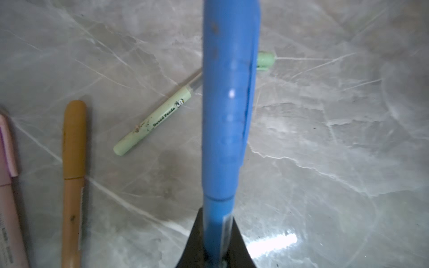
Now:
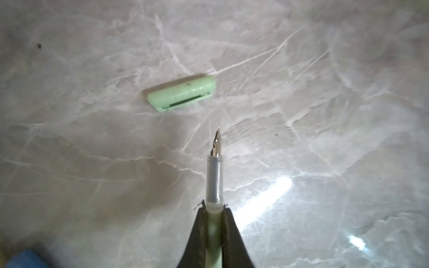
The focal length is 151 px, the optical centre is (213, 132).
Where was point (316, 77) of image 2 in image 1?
[363, 97]
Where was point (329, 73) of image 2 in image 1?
[377, 98]
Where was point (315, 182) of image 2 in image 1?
[342, 190]
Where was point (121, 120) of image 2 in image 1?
[195, 62]
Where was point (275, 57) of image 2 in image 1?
[329, 66]
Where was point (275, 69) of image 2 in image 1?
[327, 75]
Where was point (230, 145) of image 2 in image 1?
[271, 118]
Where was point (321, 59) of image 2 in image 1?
[372, 84]
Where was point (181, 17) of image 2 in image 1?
[262, 11]
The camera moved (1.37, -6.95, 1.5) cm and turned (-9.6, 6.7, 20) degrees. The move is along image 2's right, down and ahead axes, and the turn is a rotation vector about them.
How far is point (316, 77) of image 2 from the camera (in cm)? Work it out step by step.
Match in image 1: (363, 97)
Lens distortion: small
Without the rotation = (363, 97) rotated by (9.6, -6.7, -20) degrees = (318, 28)
Parallax in y = 28 - 77 = -49 px
Pixels from centre = 28 - 132 = -104 px
Depth = (focal length × move down - pixels from centre × move ahead) / parallax = (151 × (-6.95) - (-104) × 1.5) / (-49) = (-1049.45 - (-156)) / (-49) = -893.45 / (-49) = 18.2 cm
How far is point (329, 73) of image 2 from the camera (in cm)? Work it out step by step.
Match in image 1: (377, 98)
Lens distortion: small
Without the rotation = (377, 98) rotated by (9.6, -6.7, -20) degrees = (330, 25)
Parallax in y = 25 - 73 = -48 px
Pixels from centre = 25 - 132 = -107 px
Depth = (focal length × move down - pixels from centre × move ahead) / parallax = (151 × (-6.95) - (-107) × 1.5) / (-48) = (-1049.45 - (-160.5)) / (-48) = -888.95 / (-48) = 18.5 cm
